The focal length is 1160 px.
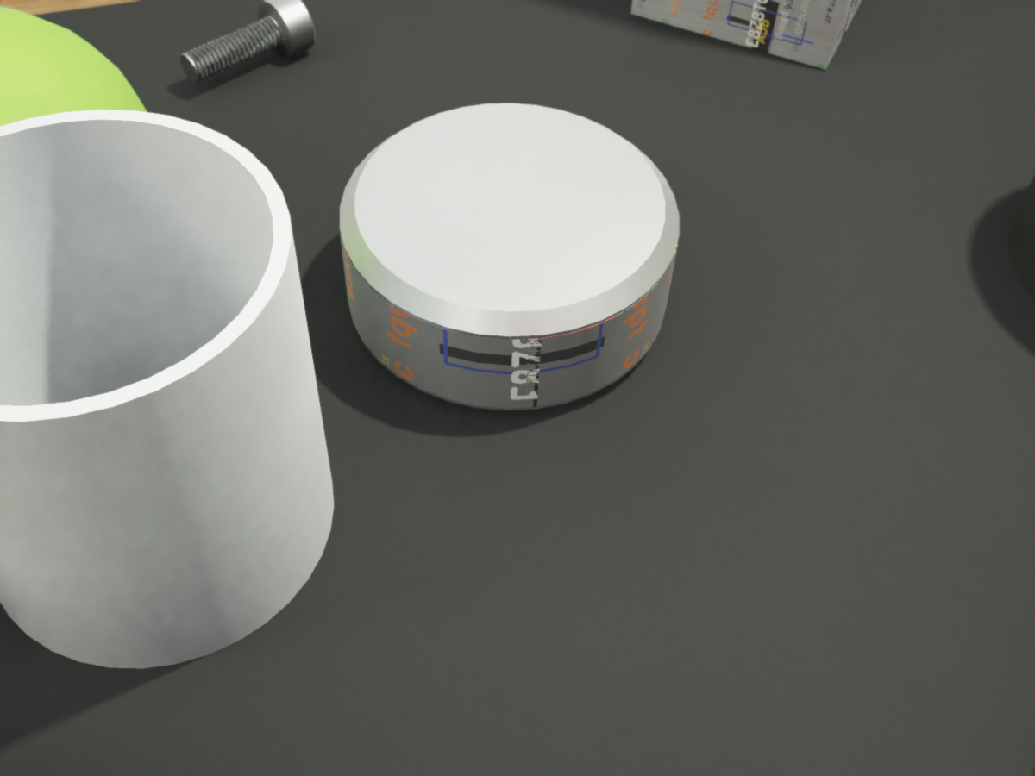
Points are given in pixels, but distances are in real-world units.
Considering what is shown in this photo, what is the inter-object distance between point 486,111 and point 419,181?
3.3cm

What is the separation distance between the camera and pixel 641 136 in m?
0.362

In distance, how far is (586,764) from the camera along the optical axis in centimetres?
23.3

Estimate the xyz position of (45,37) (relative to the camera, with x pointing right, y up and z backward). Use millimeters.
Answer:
(-108, 80, -265)

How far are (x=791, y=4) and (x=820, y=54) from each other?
0.77 inches

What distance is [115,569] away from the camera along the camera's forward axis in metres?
0.214

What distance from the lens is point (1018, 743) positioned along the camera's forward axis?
0.239 metres

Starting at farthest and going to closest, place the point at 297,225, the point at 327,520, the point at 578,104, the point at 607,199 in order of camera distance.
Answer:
the point at 578,104 > the point at 297,225 > the point at 607,199 > the point at 327,520

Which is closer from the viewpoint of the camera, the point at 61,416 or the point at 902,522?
the point at 61,416

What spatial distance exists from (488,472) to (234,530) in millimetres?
74

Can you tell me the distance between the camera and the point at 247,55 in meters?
0.368

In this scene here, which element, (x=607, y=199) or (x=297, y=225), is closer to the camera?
(x=607, y=199)

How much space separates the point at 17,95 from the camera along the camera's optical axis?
9.89 inches

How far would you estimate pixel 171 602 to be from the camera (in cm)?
22.7

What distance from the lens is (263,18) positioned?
14.70 inches

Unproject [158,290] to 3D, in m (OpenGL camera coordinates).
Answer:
(-0.081, 0.022, -0.263)

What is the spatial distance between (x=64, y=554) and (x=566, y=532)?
4.33 inches
